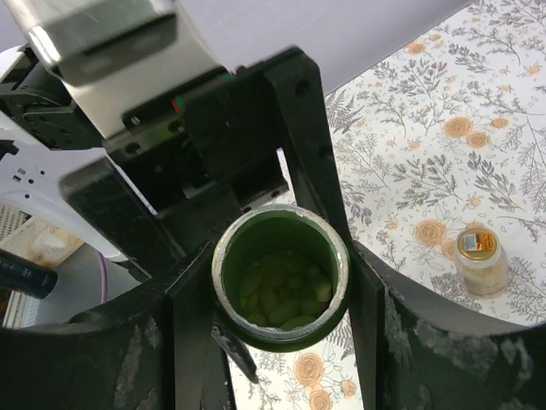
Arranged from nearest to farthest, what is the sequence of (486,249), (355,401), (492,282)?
(486,249)
(492,282)
(355,401)

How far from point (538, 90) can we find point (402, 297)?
58.5cm

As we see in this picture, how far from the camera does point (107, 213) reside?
14.5cm

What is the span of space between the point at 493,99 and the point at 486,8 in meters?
0.233

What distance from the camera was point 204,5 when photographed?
0.640m

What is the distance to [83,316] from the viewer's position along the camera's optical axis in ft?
0.255

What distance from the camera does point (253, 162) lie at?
18.5 cm

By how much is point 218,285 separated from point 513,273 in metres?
0.417

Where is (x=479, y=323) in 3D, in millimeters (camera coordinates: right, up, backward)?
(38, -22, -66)

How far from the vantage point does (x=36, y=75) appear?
0.234 metres

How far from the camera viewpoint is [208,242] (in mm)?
140

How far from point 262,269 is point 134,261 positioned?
59mm

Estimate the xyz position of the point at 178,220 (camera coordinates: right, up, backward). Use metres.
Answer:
(-0.048, -0.008, -0.189)

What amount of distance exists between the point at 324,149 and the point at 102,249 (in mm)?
456

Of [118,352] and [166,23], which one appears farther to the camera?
[166,23]

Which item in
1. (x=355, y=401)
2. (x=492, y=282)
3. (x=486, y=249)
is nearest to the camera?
(x=486, y=249)

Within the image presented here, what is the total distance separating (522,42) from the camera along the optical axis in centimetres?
57.2

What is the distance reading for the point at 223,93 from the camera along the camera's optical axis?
0.504 feet

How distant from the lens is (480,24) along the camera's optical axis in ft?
2.096

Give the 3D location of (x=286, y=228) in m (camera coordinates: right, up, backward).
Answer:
(0.005, -0.008, -0.127)

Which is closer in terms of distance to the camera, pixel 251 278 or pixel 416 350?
pixel 416 350

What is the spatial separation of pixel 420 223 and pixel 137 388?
0.487 m

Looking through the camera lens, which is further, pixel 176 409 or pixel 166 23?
pixel 166 23
